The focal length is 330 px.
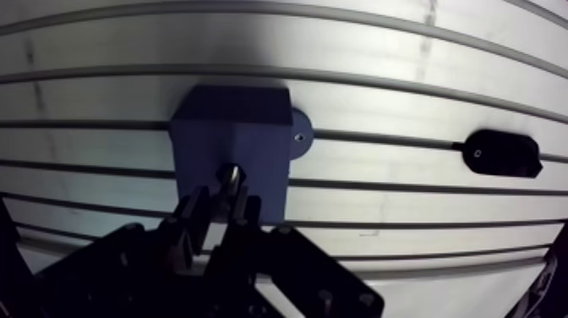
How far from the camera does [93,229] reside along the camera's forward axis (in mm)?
326

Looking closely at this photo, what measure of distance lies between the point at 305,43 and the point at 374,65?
0.057 m

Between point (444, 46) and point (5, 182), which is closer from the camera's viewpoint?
point (444, 46)

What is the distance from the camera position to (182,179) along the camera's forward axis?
0.208m

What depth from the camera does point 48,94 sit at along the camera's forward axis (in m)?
0.240

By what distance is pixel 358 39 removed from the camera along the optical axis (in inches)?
8.90

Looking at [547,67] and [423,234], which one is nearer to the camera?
[547,67]

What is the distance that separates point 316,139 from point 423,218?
15.3 centimetres

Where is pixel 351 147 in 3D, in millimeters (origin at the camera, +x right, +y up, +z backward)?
(61, 17, -276)

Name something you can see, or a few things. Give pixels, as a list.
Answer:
- round flange (298, 135)

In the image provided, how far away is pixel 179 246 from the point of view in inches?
4.88

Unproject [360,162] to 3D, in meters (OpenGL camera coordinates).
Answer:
(0.071, 0.004, -0.284)

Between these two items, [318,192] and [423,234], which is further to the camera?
[423,234]

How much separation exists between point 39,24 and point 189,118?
0.624 feet

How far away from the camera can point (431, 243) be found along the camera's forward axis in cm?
34.4

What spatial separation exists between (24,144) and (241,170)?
26.0 centimetres

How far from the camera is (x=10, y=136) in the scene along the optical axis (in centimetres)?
26.1

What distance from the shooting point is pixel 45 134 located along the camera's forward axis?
0.261 meters
